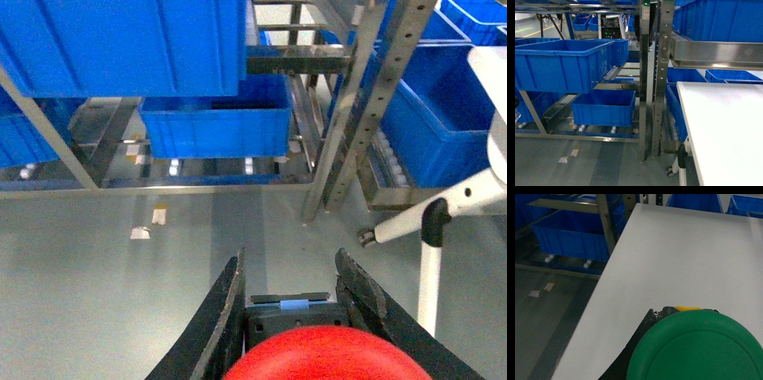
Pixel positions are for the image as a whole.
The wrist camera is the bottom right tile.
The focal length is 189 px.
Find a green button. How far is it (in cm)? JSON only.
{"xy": [699, 349], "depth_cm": 6.7}
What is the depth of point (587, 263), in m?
1.06
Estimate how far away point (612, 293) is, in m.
0.34
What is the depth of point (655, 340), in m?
0.07
